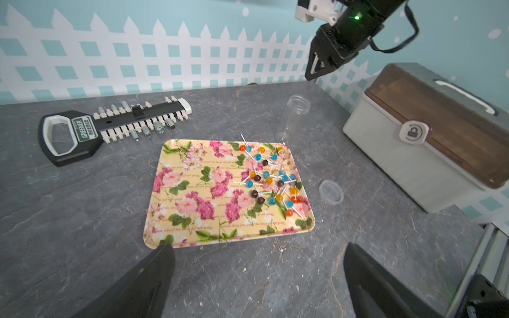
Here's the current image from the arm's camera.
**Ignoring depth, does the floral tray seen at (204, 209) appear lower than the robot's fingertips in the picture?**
No.

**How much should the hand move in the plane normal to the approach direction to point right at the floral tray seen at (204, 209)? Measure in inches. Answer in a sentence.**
The alignment correction needed for the floral tray seen at (204, 209) in the gripper frame is 3.7 in to the left and 5.5 in down.

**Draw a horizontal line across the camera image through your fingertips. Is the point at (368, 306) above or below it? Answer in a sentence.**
In the camera image, the point at (368, 306) is below the fingertips.

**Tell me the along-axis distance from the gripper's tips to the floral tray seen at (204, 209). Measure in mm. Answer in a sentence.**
The fingertips would come level with the floral tray seen at (204, 209) after a forward move of 181 mm.

